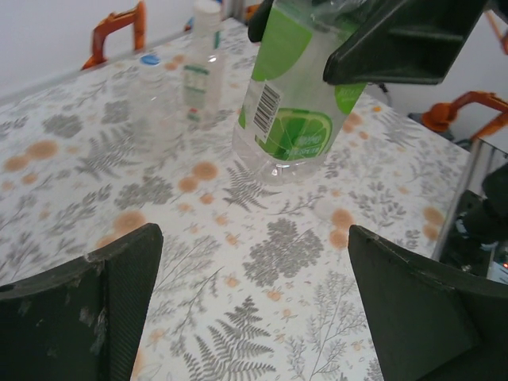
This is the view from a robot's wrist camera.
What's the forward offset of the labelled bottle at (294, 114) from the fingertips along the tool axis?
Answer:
6.0 centimeters
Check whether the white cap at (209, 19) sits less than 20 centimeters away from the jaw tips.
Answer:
nope
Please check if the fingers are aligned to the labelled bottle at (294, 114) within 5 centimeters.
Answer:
yep
